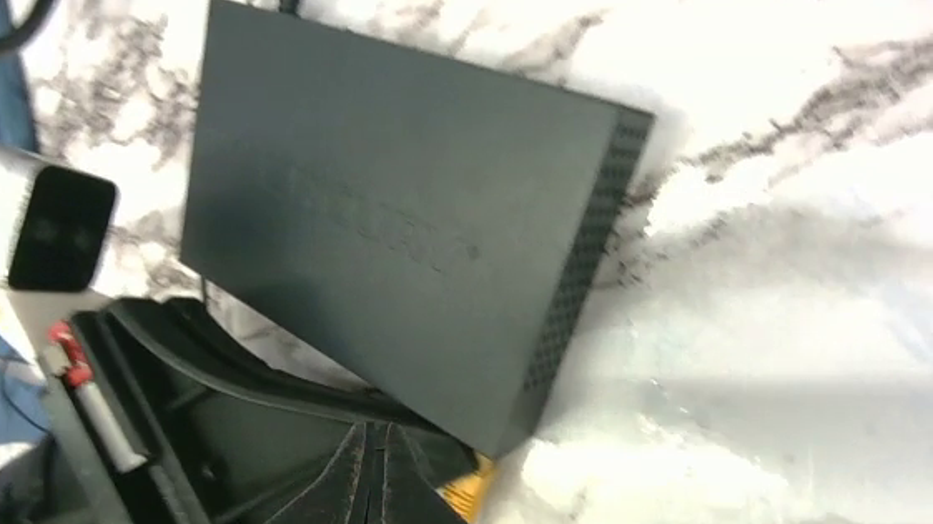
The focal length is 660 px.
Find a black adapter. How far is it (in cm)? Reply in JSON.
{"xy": [409, 207], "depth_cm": 18.7}
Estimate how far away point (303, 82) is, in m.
0.204
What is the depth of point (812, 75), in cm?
14.4
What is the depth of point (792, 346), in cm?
15.6
